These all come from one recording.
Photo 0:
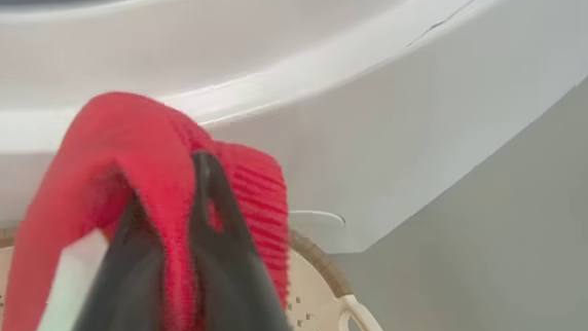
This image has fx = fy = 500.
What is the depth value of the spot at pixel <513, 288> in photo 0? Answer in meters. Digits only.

0.570

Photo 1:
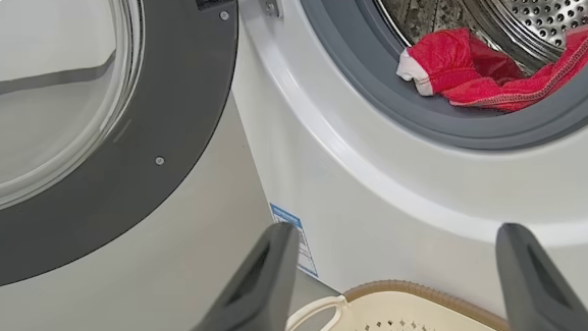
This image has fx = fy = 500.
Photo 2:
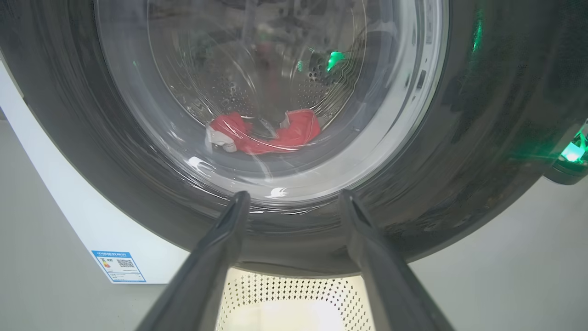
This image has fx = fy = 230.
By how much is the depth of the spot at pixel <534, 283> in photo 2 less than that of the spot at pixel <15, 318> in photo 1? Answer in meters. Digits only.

0.257

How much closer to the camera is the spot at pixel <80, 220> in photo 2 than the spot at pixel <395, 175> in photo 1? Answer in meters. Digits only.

0.148

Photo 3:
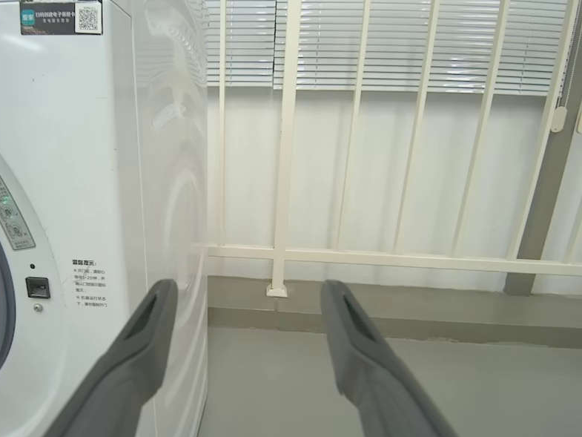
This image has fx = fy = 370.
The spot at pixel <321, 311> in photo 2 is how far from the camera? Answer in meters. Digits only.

0.483

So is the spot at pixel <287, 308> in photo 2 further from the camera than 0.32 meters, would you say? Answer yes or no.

Yes

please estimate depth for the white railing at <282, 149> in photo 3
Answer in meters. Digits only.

1.260

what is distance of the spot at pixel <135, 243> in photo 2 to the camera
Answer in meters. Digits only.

0.386

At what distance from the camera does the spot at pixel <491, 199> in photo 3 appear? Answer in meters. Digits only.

1.440

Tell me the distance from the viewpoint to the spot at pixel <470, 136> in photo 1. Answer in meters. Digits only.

0.397

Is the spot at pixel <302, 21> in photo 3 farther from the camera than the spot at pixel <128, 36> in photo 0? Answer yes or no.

Yes

